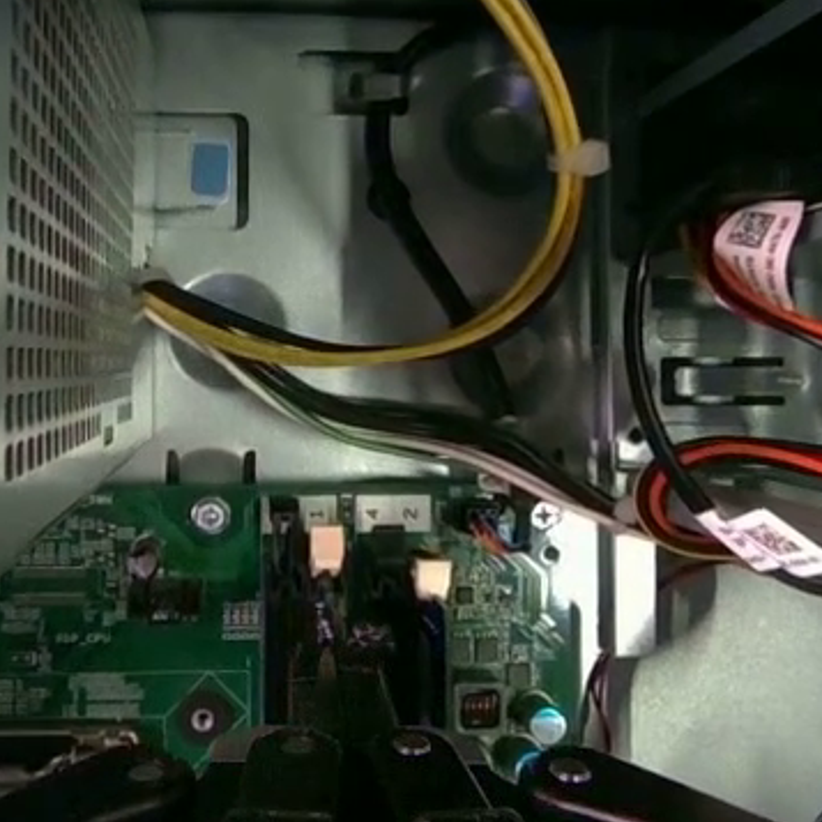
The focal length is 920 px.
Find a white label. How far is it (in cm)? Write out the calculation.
Pixel: (756, 236)
Edge pixels: (752, 290), (762, 203)
Apparent span = √((762 - 752)² + (290 - 203)²) = 88 px
True span ≈ 1.4 cm
Distance = focal length × true span / apparent span = 920 × 1.4 / 88 = 14.6 cm
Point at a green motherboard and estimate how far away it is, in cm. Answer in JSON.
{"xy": [116, 634], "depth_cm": 19.5}
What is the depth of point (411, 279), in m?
0.21
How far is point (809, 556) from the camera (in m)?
0.12
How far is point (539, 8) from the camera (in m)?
0.20
